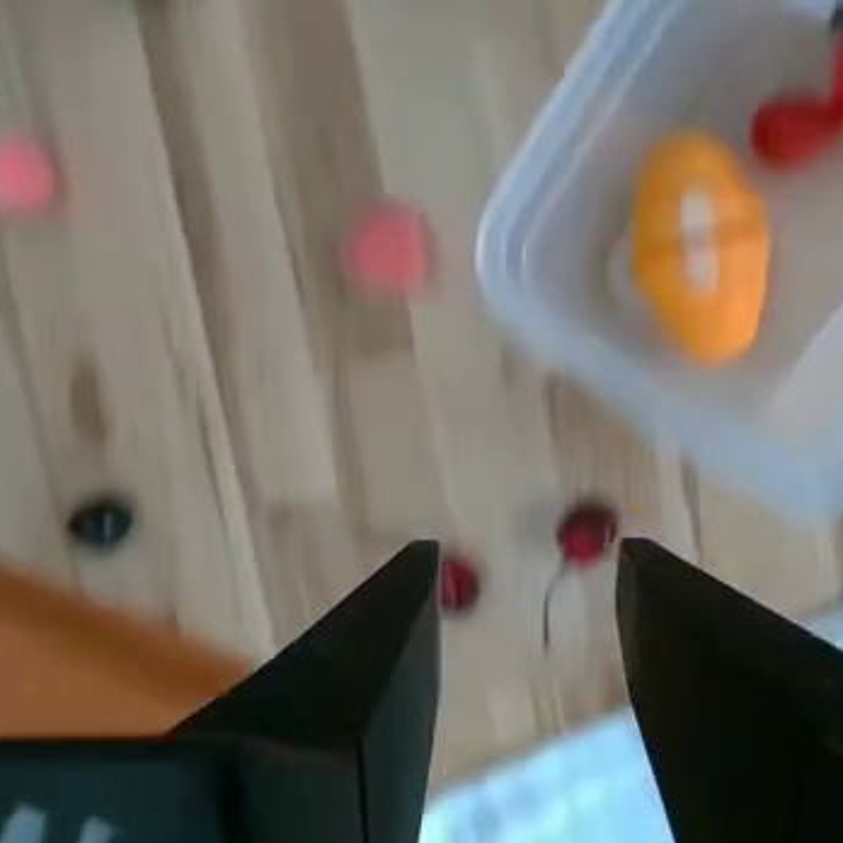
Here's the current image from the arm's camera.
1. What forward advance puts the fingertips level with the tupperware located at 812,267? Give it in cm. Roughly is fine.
17 cm.
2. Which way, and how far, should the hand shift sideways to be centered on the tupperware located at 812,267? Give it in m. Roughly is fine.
Right 0.11 m.
